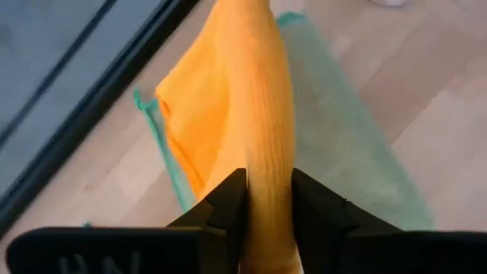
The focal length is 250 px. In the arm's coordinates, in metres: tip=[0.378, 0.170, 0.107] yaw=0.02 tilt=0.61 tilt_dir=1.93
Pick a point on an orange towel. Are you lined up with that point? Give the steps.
Orange towel: pixel (268, 156)
Where the gripper would land if it went straight down: (268, 182)
Error right in the image ≈ 0.003 m
Error up in the image ≈ 0.009 m
Image right, in the arm's axes = (cos(yaw), sin(yaw)) = (cos(0.02), sin(0.02)) = (1.000, 0.020)
Image up, in the arm's axes = (-sin(yaw), cos(yaw)) = (-0.020, 1.000)
Move = error right * image right + error up * image up = 0.003 * (1.000, 0.020) + 0.009 * (-0.020, 1.000) = (0.003, 0.009) m
Target = tip + move = (0.378, 0.170) + (0.003, 0.009) = (0.381, 0.179) m
Length of the move = sqrt(0.003^2 + 0.009^2) = 0.009 m
Lined up (within 0.02 m)? 0.009 < 0.02, so yes
